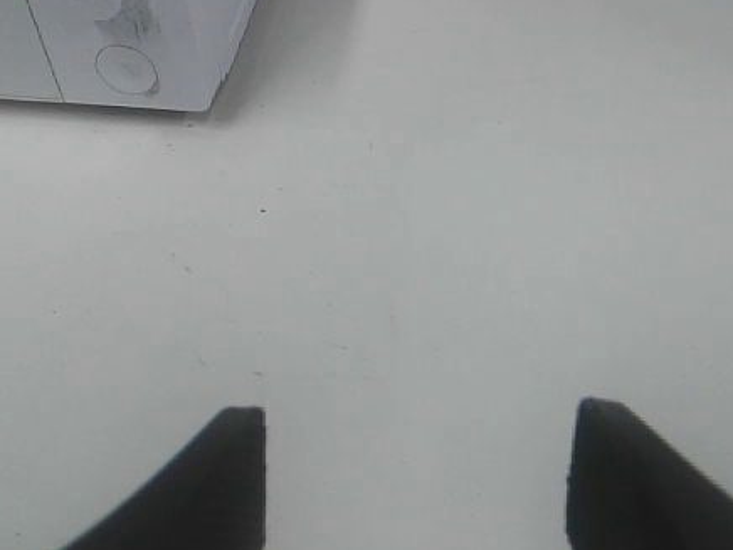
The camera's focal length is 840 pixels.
Input: As seen in the photo, which lies farther from the camera: the spot at pixel x=138, y=182 or the spot at pixel x=498, y=453?
Output: The spot at pixel x=138, y=182
Input: What distance separates the spot at pixel x=516, y=239 from the spot at pixel x=459, y=291?
Output: 5.2cm
Input: Depth of the spot at pixel x=459, y=291 from the viewer?
Output: 45.9cm
Input: The spot at pixel x=708, y=404 and the spot at pixel x=516, y=239: how much farther off is the second one?
Output: 7.0cm
Input: How far is the spot at pixel x=510, y=216 from me, looking through this camera?
Output: 49.3cm
Input: I need to know if the spot at pixel x=101, y=2 is closer than 20cm to the camera.
Output: No
